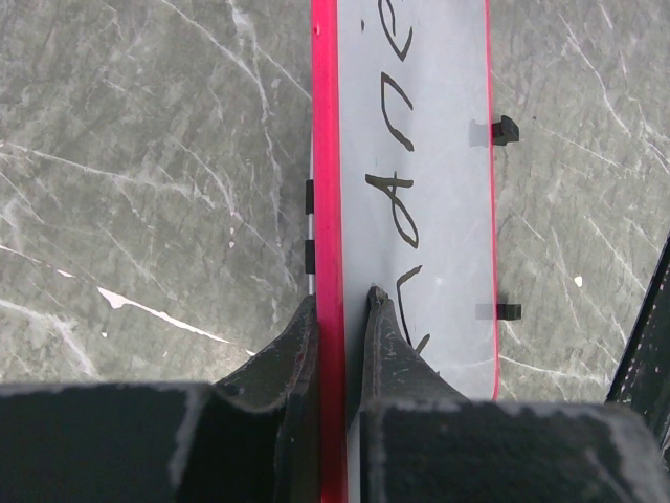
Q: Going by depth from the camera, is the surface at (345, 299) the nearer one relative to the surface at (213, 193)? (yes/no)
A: yes
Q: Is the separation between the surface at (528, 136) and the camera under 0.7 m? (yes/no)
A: yes
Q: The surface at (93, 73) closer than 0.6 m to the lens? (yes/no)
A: yes
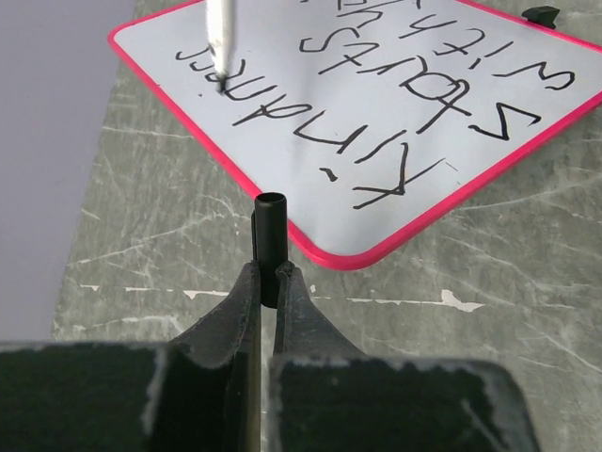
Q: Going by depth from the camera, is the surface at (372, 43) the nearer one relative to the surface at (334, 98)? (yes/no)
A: no
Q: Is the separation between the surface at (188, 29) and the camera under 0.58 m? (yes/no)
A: yes
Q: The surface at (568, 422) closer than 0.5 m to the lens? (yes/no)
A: yes
